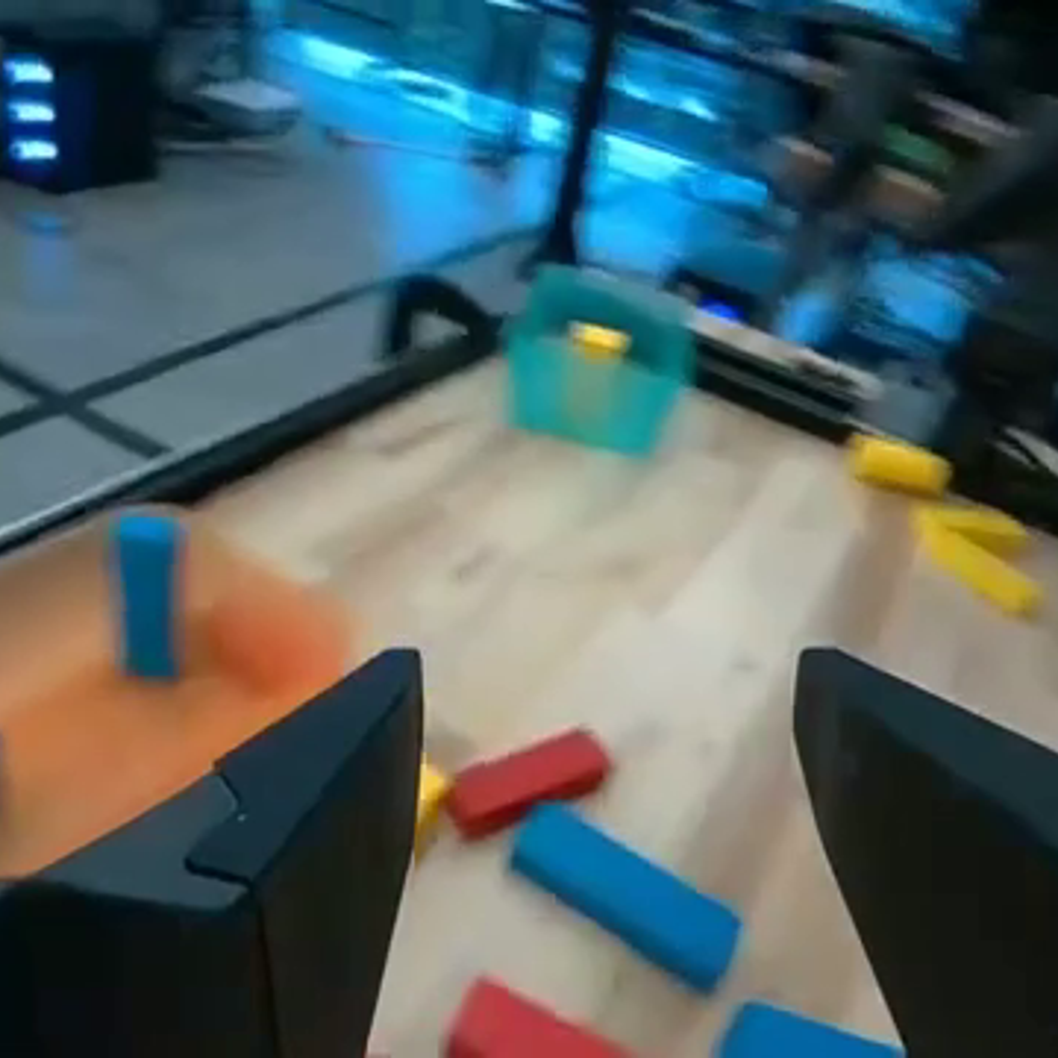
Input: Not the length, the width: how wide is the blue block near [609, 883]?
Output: About 2.9 cm
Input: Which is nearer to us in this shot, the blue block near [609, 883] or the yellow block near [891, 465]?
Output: The blue block
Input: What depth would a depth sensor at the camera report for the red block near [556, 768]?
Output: About 40.7 cm
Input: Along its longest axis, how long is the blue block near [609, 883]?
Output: About 9.1 cm
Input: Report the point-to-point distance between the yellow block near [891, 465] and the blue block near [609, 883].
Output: About 46.9 cm
